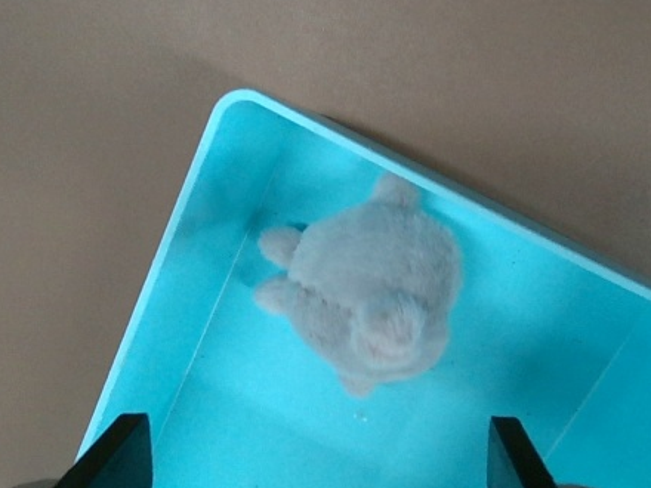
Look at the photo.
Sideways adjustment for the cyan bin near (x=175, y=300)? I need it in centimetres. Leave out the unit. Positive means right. -7.8
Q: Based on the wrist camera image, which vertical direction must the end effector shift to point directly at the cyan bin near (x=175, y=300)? up
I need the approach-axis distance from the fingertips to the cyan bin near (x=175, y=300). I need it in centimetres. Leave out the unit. 11.7
